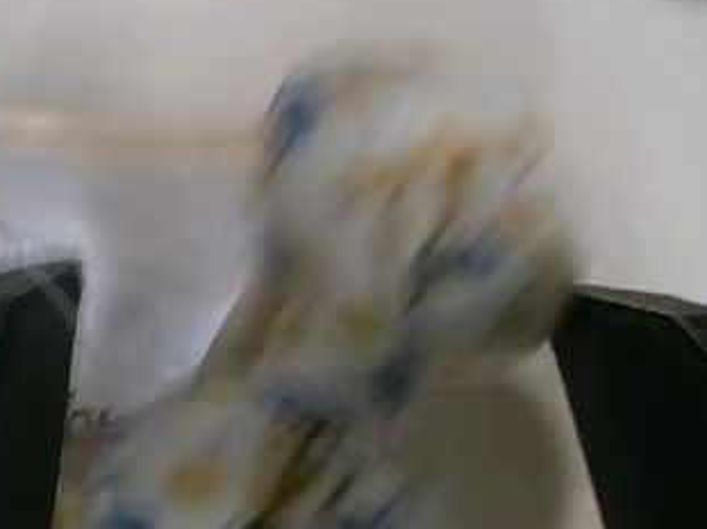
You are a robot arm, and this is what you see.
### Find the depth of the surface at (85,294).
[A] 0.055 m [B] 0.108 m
[B] 0.108 m

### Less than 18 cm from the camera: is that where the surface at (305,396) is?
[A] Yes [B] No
[A] Yes

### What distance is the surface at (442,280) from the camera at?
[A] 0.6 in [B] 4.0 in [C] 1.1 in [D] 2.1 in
[B] 4.0 in

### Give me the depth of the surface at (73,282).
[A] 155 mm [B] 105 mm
[B] 105 mm

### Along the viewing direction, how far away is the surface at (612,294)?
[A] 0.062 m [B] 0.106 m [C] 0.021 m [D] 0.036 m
[B] 0.106 m

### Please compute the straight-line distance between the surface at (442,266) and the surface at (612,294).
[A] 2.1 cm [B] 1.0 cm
[A] 2.1 cm

